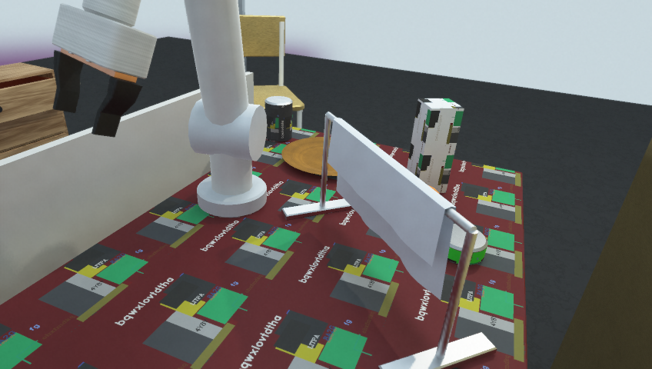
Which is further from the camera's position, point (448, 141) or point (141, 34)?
point (448, 141)

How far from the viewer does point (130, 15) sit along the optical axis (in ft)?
1.30

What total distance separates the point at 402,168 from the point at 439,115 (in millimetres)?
350

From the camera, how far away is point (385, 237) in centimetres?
65.5

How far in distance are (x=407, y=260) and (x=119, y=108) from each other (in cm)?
40.6

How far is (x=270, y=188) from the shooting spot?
92.5cm

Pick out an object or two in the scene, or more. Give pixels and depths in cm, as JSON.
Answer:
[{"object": "can", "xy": [278, 118], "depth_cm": 112.4}, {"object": "box", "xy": [434, 141], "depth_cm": 88.9}]

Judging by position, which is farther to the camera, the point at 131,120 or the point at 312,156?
the point at 312,156

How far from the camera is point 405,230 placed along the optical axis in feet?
1.80

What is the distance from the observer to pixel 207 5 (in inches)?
24.41

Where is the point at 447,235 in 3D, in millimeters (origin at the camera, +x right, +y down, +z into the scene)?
(144, 61, 509)

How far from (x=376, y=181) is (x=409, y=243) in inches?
4.33

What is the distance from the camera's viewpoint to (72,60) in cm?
43.8

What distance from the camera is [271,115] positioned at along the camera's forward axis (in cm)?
112.4

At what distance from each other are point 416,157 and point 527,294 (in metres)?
1.11

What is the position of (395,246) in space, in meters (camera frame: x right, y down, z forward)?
(0.103, 0.091, 0.631)

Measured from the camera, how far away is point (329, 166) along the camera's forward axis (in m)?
1.03

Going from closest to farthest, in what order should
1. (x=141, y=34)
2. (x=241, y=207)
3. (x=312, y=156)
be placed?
1. (x=141, y=34)
2. (x=241, y=207)
3. (x=312, y=156)
